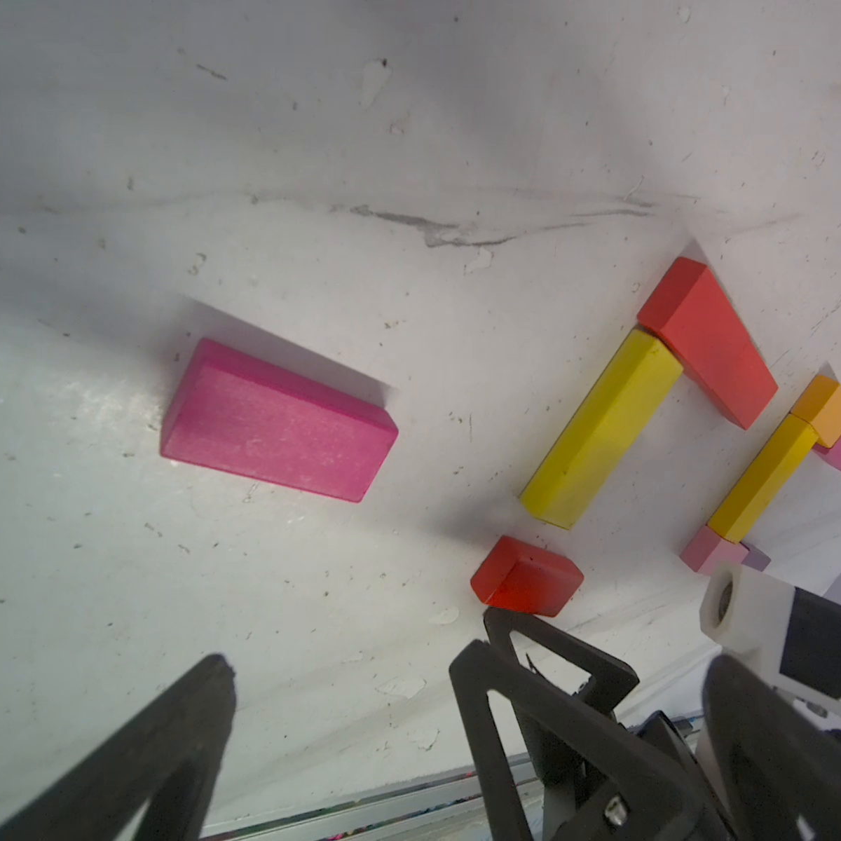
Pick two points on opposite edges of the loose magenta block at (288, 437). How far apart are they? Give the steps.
Actual size ≈ 6.0 cm
Edge pixels: (176, 393), (377, 473)
Size in pixels = √((377 − 176)² + (473 − 393)²) = 216 px
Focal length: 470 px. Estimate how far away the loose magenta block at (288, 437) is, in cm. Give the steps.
Distance = focal length × actual size ÷ size in pixels = 470 × 6.0 ÷ 216 = 13.1 cm
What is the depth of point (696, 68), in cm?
16.3
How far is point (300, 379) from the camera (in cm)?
14.1
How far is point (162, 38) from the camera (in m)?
0.098
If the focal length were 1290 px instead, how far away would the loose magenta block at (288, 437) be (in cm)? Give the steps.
Distance = focal length × actual size ÷ size in pixels = 1290 × 6.0 ÷ 216 = 35.8 cm
